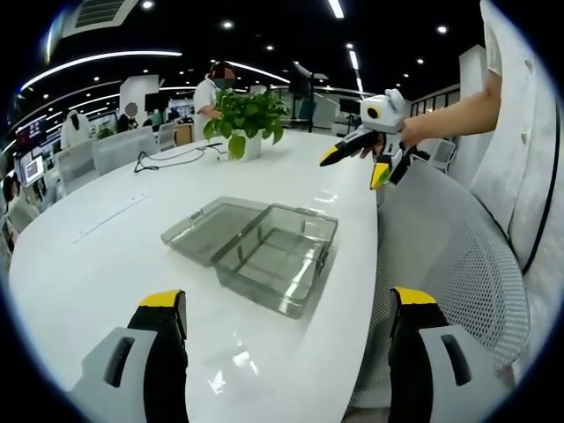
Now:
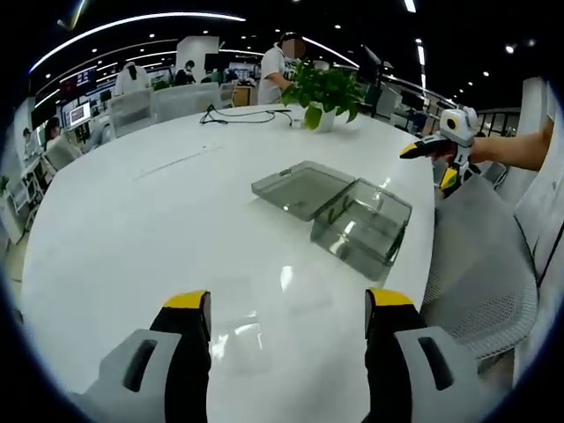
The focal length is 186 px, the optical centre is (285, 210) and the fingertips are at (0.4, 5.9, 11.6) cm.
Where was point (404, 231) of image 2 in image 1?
[327, 252]
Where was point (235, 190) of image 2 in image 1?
[153, 244]
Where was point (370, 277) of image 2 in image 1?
[292, 315]
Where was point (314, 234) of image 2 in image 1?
[222, 278]
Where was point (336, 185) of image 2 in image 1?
[249, 217]
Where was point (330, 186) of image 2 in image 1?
[243, 219]
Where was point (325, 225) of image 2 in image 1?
[231, 267]
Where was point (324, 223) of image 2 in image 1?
[227, 266]
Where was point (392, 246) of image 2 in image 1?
[315, 273]
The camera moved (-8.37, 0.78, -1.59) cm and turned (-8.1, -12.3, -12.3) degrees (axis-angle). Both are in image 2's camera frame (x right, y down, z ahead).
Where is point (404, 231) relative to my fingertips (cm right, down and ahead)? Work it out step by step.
In image 1: (327, 252)
Lens distortion: too large to triangulate
Depth by eye ≈ 22.9 cm
Right of the camera ≈ 17.1 cm
Down from the camera ≈ 3.0 cm
From the fingertips = (right, down, depth) - fingertips = (17.1, 3.0, 22.9) - (0.4, 5.9, 11.6) = (16.7, -2.9, 11.3) cm
Between the fingers? no
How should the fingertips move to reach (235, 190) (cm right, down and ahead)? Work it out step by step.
In image 1: (153, 244)
Lens distortion: too large to triangulate
Depth by eye ≈ 32.8 cm
Right of the camera ≈ -9.1 cm
Down from the camera ≈ -3.6 cm
From the fingertips = (right, down, depth) - fingertips = (-9.1, -3.6, 32.8) - (0.4, 5.9, 11.6) = (-9.5, -9.5, 21.2) cm
Between the fingers? no
